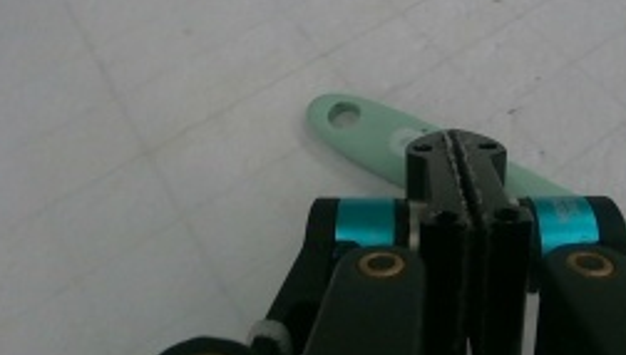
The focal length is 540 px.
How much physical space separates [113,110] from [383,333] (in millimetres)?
102

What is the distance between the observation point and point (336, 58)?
134 mm

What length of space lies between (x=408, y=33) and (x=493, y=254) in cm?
7.8

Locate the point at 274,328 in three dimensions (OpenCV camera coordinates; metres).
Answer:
(-0.005, 0.019, 0.071)

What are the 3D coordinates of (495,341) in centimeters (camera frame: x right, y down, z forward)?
(2.6, 2.4, 7.5)

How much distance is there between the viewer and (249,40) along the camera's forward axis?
142 millimetres

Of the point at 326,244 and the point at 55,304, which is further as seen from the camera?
the point at 55,304

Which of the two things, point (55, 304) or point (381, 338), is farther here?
point (55, 304)

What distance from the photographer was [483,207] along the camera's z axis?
7.5 cm

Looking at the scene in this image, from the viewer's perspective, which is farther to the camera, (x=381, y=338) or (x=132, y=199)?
(x=132, y=199)

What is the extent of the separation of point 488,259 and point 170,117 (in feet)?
0.287

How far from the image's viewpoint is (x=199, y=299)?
110mm

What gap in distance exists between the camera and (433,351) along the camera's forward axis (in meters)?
0.077

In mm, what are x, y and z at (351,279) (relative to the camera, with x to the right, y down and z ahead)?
(5, 12, 67)

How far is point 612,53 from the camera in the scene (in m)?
0.121

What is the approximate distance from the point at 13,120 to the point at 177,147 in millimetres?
43

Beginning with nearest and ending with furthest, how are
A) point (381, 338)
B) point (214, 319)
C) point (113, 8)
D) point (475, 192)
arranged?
1. point (381, 338)
2. point (475, 192)
3. point (214, 319)
4. point (113, 8)

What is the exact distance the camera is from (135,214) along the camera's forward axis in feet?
0.400

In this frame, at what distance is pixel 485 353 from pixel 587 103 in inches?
2.75

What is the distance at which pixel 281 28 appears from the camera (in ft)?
0.465

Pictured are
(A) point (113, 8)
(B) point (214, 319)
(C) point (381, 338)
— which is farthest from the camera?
(A) point (113, 8)

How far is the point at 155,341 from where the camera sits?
10.8cm
